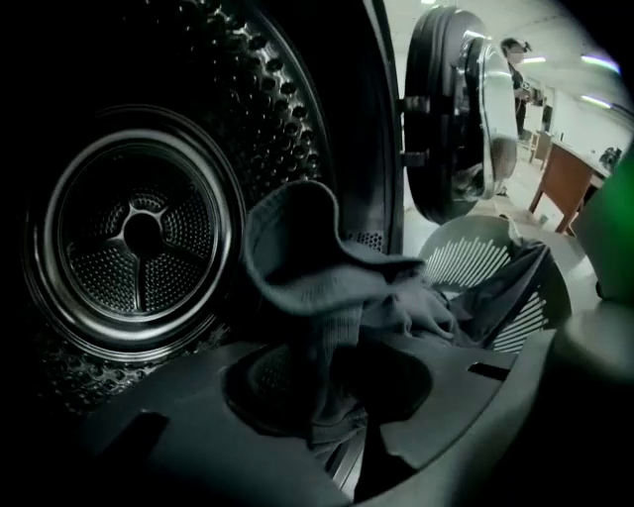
point (x=270, y=149) vs point (x=260, y=185) closest	Point (x=270, y=149).
point (x=216, y=158) vs point (x=425, y=207) closest	Point (x=425, y=207).
point (x=439, y=259) vs point (x=383, y=166) closest	Point (x=383, y=166).
straight-line distance point (x=261, y=164) to point (x=270, y=149)	0.058 m.
estimated 3D distance, point (x=260, y=185) to point (x=425, y=207)	0.390 m.
point (x=261, y=164) depth estimate	0.325 m.
3D distance between point (x=383, y=166) and point (x=216, y=158)	0.422 m.
